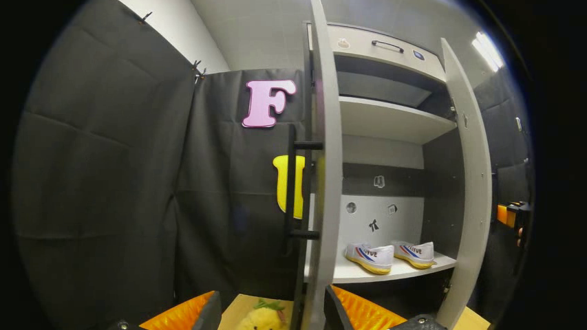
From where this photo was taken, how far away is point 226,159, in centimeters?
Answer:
112.8 cm
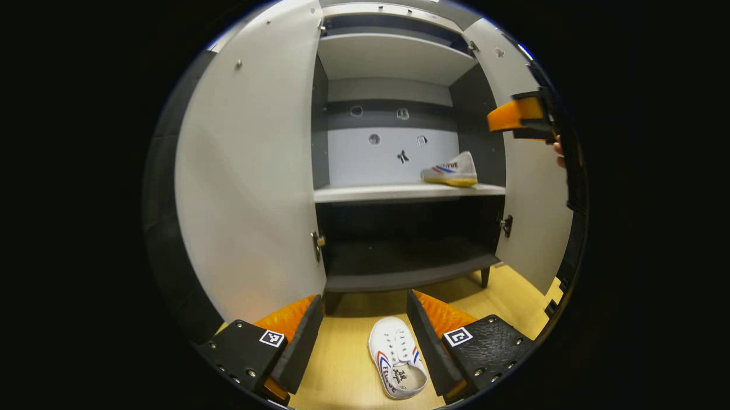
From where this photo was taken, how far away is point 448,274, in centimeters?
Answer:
33.8 cm
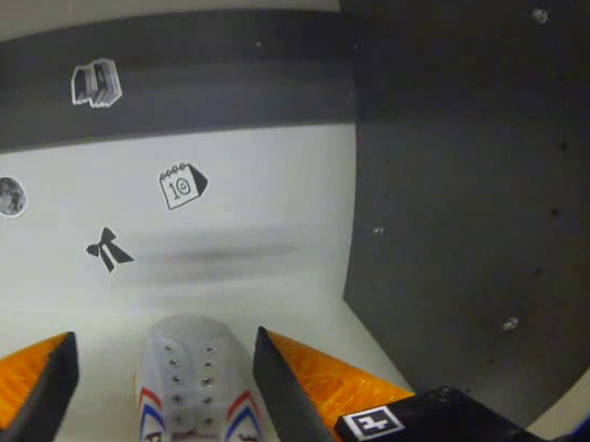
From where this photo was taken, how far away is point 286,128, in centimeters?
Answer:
28.7 cm
